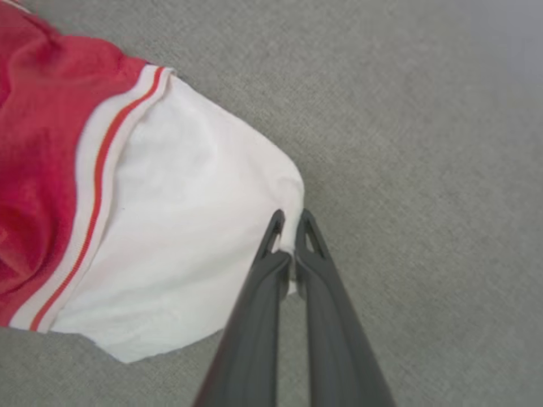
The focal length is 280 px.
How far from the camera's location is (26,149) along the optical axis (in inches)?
5.03

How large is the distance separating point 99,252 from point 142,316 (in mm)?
40

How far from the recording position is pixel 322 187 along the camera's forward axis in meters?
0.16

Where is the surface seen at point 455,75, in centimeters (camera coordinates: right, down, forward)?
(12.6, -8.8, 17.7)

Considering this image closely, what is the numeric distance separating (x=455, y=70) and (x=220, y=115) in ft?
0.53

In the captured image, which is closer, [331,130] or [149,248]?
[149,248]

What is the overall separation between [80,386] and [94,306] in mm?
51

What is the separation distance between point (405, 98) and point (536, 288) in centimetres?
15.8

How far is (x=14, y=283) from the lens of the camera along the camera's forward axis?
0.14 metres

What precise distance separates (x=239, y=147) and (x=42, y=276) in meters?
0.12

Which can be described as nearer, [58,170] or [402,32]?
[58,170]

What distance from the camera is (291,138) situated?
0.527ft

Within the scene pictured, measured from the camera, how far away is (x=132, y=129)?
0.14m

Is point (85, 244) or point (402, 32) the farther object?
point (402, 32)

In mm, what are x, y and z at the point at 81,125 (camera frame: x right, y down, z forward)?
(-91, -38, 136)

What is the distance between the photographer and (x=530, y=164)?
0.18 m

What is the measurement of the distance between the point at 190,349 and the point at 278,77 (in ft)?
0.54

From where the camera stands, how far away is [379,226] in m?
0.16

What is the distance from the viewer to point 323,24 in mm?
169

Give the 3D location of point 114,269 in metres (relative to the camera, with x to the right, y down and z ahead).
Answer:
(-0.079, 0.033, 0.143)

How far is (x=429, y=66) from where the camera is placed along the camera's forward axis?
17.5 centimetres
